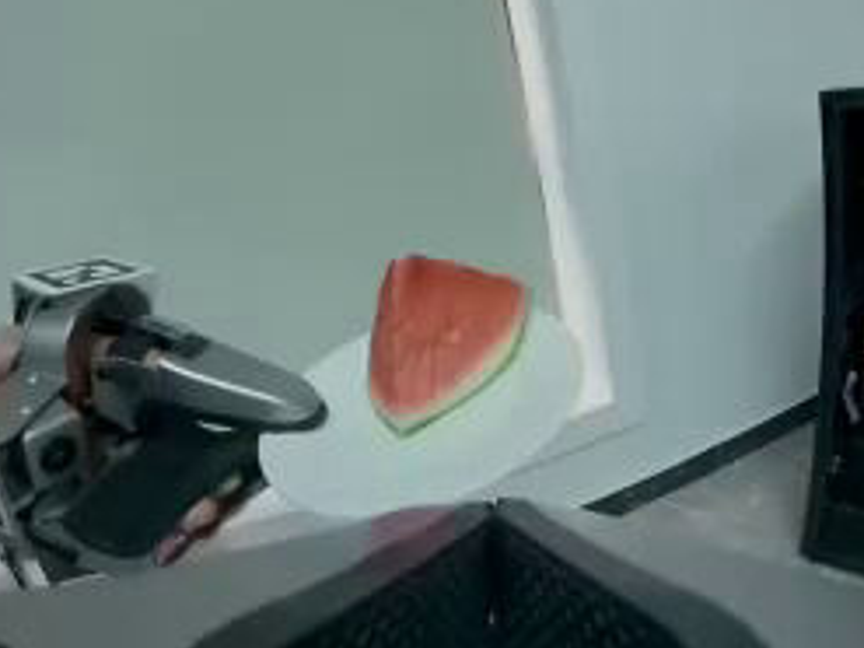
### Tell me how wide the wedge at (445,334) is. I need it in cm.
Just about 6.1 cm.

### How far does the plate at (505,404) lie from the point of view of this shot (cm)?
The depth is 21.3 cm.

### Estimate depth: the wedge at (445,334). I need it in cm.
I'd estimate 22.6 cm.

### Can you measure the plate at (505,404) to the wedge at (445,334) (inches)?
~1.6 in

